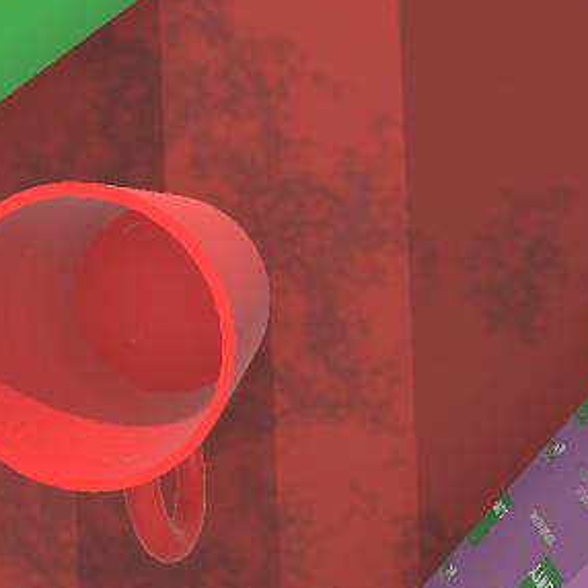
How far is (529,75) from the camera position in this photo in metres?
0.258

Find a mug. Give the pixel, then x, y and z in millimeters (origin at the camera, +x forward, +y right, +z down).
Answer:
(101, 342), at (270, -71, 18)

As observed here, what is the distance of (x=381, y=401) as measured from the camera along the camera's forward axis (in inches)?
10.66

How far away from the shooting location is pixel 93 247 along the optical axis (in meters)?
0.266

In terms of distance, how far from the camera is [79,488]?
0.176 meters

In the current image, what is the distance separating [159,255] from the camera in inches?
10.45

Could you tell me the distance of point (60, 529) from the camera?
282 mm

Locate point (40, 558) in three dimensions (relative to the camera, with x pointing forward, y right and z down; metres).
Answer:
(0.284, -0.103, 0.107)

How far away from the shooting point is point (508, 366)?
26.7cm

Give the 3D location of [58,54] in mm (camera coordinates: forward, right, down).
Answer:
(262, -81, -82)

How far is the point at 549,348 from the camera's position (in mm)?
266
